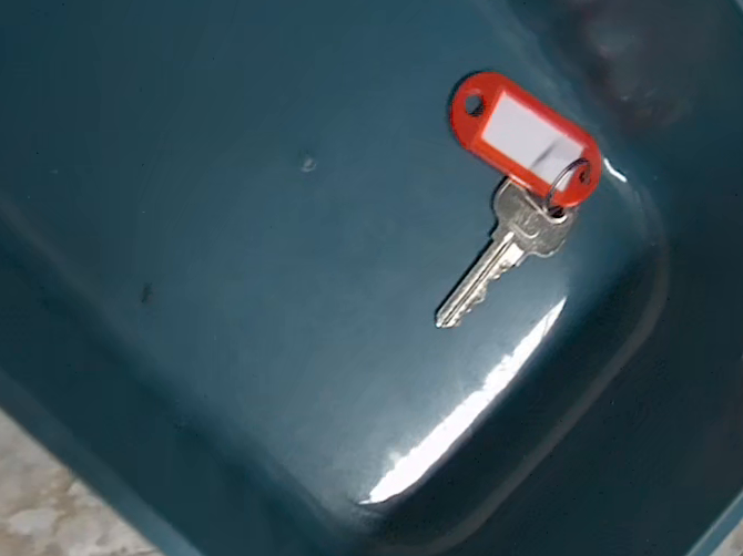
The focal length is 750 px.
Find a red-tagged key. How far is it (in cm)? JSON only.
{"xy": [539, 150], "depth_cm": 21.3}
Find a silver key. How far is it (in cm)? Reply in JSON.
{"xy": [531, 228], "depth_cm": 21.9}
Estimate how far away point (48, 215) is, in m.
0.20
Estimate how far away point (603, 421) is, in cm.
21.7
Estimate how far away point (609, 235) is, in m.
0.22
